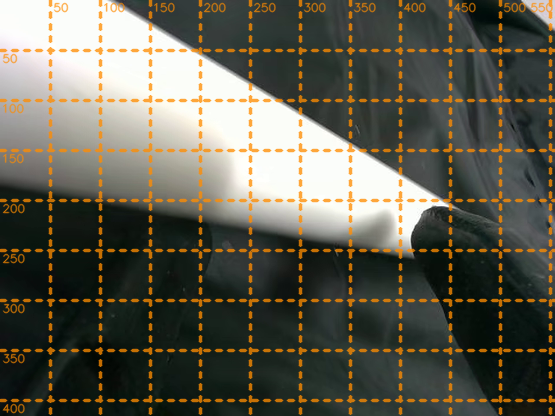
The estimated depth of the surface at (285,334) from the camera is twelve centimetres.
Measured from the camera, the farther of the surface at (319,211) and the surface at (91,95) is the surface at (319,211).
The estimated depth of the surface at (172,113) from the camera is seven centimetres.
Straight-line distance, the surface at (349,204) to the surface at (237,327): five centimetres.
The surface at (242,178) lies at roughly eight centimetres from the camera.
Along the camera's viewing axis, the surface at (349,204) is eleven centimetres out.
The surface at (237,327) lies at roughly eleven centimetres from the camera.
